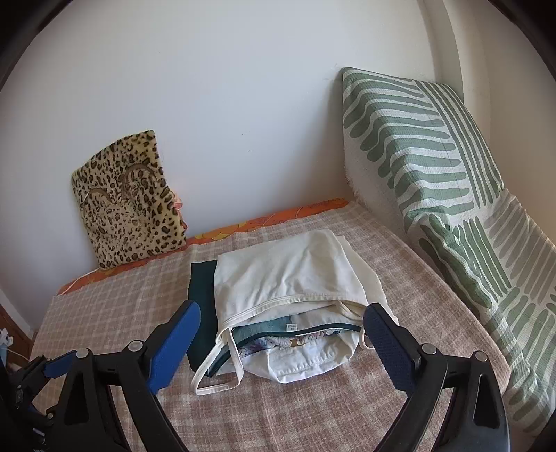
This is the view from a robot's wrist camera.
From the viewpoint of this photo, point (286, 178) is 628 mm away.
From the viewpoint of this photo, point (263, 293) is 293 mm away.
From the viewpoint of this photo, point (251, 281) is 311 mm away.
From the viewpoint of this photo, point (150, 272) is 472 mm away.
From the viewpoint of this photo, point (381, 322) is 86 mm away.
From the viewpoint of this photo, point (240, 343) is 247 mm away.
The depth of point (366, 71) is 460 mm.
